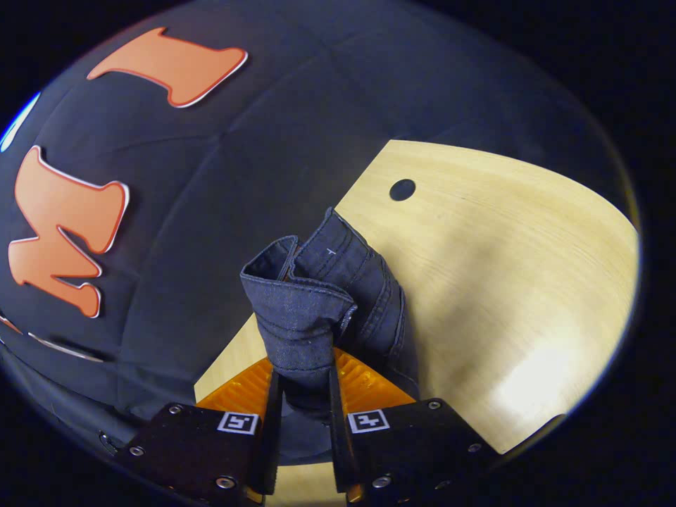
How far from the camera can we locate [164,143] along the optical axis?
0.228 meters

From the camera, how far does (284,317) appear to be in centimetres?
9.9

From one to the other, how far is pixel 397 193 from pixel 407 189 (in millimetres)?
21

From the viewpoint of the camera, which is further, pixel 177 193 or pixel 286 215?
pixel 286 215

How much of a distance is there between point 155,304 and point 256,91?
0.519m

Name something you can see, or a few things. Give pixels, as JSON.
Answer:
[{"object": "jeans", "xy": [315, 289]}]

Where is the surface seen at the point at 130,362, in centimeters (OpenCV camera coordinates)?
(-61.1, 38.6, 38.0)

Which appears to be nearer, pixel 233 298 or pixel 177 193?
pixel 177 193

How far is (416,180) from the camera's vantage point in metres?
0.382

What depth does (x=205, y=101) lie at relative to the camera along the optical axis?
0.226 metres

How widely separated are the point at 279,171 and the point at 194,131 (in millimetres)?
175

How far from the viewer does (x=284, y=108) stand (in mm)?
308

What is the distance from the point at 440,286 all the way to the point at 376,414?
24.0cm

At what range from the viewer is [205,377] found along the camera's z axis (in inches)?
22.14

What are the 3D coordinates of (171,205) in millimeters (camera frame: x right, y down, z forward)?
(-269, -95, 288)

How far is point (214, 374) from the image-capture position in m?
0.526

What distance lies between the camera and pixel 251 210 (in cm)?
38.6

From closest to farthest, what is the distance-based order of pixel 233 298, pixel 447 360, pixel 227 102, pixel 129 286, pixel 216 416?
pixel 216 416 → pixel 447 360 → pixel 227 102 → pixel 129 286 → pixel 233 298
